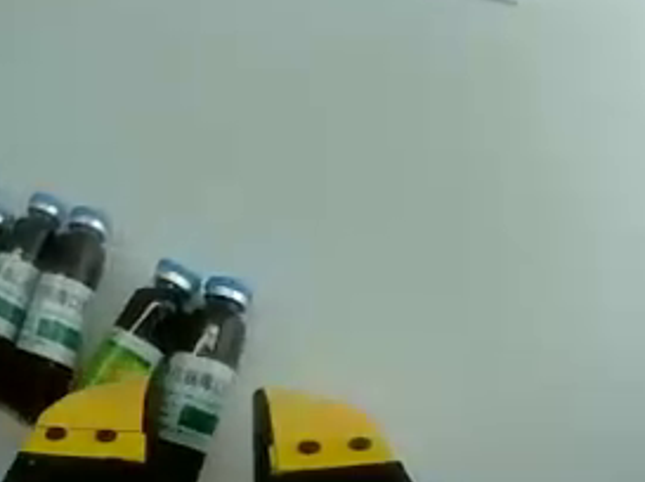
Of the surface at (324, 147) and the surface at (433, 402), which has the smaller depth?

the surface at (433, 402)

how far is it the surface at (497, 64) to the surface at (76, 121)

about 19.4 cm

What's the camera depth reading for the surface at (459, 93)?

about 21.0 cm

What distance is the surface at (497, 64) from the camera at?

about 22.2 cm

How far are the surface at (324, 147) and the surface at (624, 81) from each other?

about 18.0 cm

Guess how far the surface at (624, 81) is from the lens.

about 23.1 cm

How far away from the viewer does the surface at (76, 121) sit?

about 18.1 cm

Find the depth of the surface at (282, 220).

about 17.3 cm

